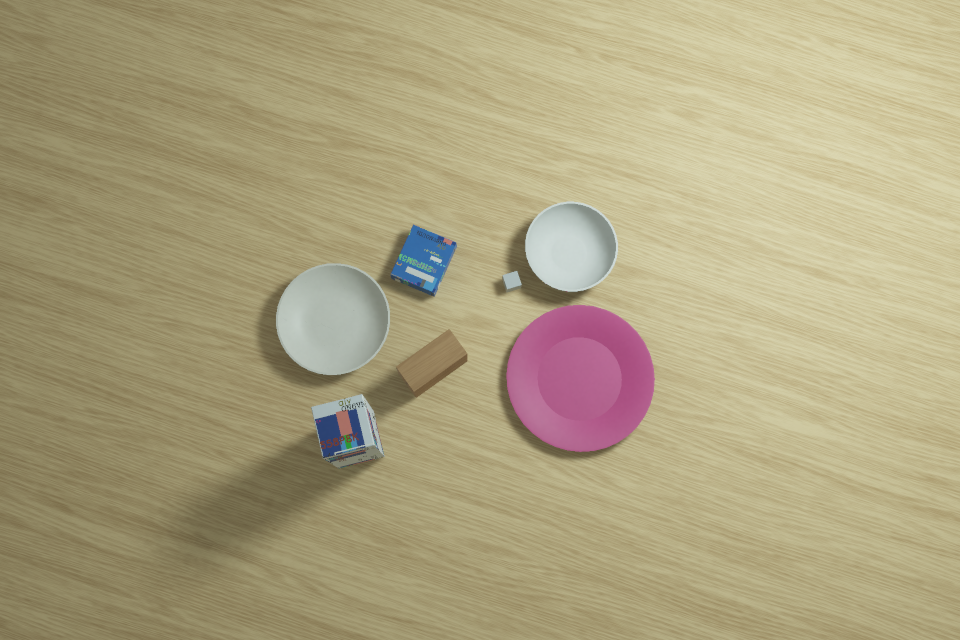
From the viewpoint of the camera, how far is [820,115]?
1753 mm

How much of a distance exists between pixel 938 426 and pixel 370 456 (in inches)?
32.96

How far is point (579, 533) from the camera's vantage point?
1.621 meters

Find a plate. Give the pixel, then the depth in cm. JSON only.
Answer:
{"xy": [580, 378], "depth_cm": 166.2}

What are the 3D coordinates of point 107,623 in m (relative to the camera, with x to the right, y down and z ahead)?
(-0.527, 0.430, 1.587)

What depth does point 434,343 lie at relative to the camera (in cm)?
160.4

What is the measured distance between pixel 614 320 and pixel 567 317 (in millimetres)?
70

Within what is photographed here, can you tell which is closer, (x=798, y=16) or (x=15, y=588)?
(x=15, y=588)

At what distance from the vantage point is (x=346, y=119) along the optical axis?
174.2 cm

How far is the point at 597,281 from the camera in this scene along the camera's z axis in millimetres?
1658

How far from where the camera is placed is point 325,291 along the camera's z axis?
168.1 cm

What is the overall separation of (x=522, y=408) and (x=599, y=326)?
16.9cm

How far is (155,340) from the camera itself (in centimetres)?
166.9

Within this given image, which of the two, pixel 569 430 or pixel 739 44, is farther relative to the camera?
pixel 739 44

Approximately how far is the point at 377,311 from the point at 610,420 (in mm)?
380

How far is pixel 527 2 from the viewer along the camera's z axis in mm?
1785

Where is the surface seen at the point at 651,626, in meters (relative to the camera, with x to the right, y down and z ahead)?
(0.244, 0.436, 1.596)

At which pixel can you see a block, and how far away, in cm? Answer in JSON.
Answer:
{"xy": [432, 363], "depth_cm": 159.8}
